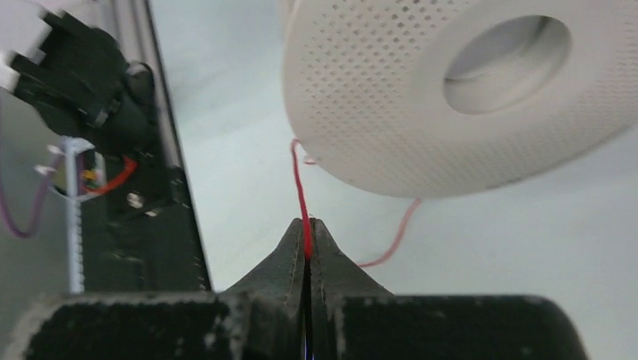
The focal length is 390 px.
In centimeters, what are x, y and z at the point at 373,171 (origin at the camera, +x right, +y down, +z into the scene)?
(3.0, -0.5, 21.7)

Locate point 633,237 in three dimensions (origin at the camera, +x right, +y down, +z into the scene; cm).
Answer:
(25.0, 4.5, 30.8)

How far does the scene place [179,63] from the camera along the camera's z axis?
1.591 ft

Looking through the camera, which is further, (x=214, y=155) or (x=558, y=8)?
(x=214, y=155)

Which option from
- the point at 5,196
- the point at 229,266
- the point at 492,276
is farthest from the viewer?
the point at 5,196

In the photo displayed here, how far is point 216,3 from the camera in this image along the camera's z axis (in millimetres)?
525

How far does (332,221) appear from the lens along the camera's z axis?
356mm

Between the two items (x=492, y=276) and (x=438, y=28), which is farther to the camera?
(x=492, y=276)

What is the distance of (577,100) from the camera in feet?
0.618

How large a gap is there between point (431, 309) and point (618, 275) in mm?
349

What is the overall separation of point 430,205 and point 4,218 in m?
0.461

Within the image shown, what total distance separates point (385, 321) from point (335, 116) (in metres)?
0.151

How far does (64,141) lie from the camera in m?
0.455

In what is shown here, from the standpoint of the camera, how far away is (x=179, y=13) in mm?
530

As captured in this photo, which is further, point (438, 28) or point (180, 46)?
point (180, 46)

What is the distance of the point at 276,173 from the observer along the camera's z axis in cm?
38.9

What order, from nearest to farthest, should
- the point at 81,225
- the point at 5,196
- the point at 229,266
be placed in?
the point at 229,266 → the point at 81,225 → the point at 5,196

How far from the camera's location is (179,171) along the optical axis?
406 millimetres

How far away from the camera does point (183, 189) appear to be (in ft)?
1.297

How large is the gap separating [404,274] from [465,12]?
0.232m

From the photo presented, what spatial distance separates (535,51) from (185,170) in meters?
0.341

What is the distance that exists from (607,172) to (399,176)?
0.229m

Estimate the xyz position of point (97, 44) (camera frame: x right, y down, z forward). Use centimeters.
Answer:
(-19.3, -11.9, 33.0)
